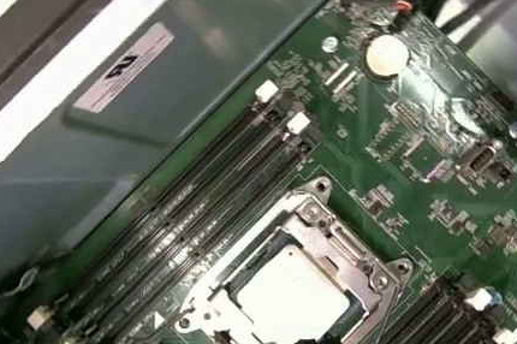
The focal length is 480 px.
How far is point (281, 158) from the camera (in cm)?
23.0
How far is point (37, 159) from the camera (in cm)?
12.7
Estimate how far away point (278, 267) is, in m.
0.223
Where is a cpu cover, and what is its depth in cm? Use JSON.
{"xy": [379, 278], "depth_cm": 22.4}
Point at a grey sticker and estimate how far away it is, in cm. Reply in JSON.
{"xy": [128, 69], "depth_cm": 12.6}
